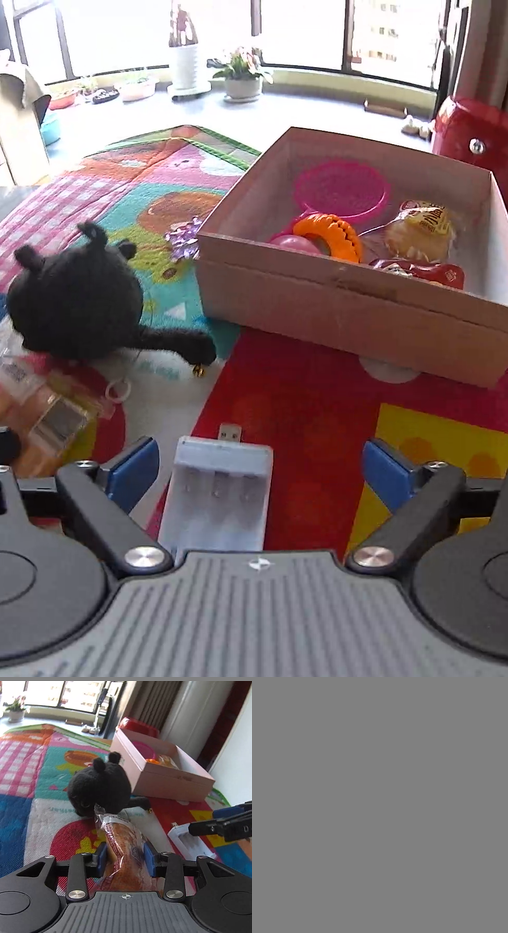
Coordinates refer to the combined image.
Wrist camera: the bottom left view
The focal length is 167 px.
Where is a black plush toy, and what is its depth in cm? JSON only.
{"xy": [101, 786], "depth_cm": 18.6}
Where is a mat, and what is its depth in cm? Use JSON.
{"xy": [3, 815], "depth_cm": 16.5}
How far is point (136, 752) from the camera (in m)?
0.293
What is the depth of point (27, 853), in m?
0.146
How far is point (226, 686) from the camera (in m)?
0.753
